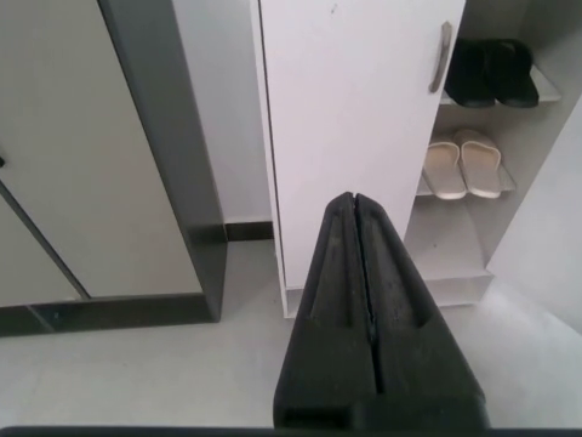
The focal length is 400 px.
From where the picture was taken, pixel (73, 317) is about 109.7 cm away.
The camera is separated from pixel (249, 382) by 103.3 cm.
Seen from the camera, pixel (167, 219) lies at a depth of 80.8 cm.
The camera sees pixel (112, 94) at a depth of 60.8 cm.
From the lens, pixel (549, 385) is about 97.6 cm away.
Of pixel (78, 169) and pixel (229, 304), the one in front from the camera's view is pixel (78, 169).
